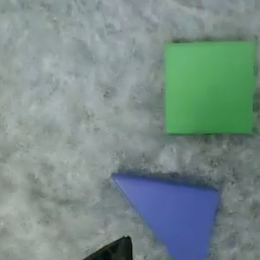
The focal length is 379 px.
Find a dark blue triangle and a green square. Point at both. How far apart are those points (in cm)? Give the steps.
Dark blue triangle: pixel (174, 215), depth ≈ 17.3 cm
Green square: pixel (211, 86), depth ≈ 15.5 cm
Offset in the image plane ≈ 5.6 cm
Depth offset = 17.3 - 15.5 = 1.8 cm
Distance = sqrt(offset in the image plane^2 + depth offset^2) = sqrt(5.6^2 + 1.8^2) = 5.9 cm
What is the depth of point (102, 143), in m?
0.170
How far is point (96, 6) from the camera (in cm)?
15.4
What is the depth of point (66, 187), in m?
0.176
